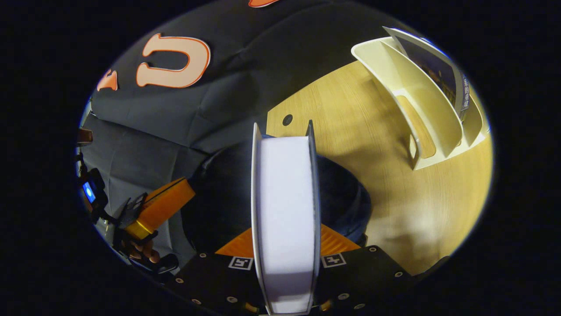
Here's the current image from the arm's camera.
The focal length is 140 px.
Operator: Work out whether the spot at (294, 104) or the thick book near (283, 210) is the more distant one.
Robot: The spot at (294, 104), I'd say.
Operator: For this image, determine the depth of the spot at (266, 212).
Robot: 3.5 inches, roughly.
Operator: The spot at (363, 195) vs the spot at (261, 193): is the first one farther from the camera? Write 1 for yes and 0 for no.
Robot: 1
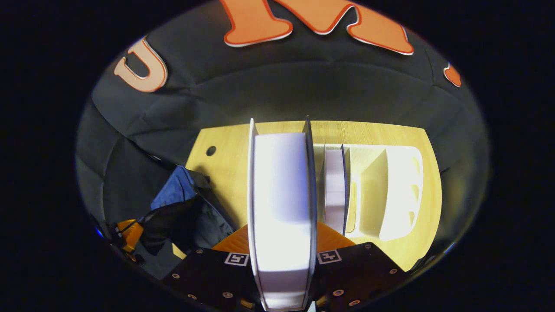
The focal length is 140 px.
Operator: Work out whether the bookshelf near (390, 190) or the spot at (214, 162) is the more distant one.
Robot: The spot at (214, 162), I'd say.
Operator: For this image, determine the depth of the table near (226, 147).
Robot: 21.9 inches, roughly.
Operator: The spot at (252, 69) vs the spot at (179, 197): is the first one farther from the camera? Write 1 for yes and 0 for no.
Robot: 0
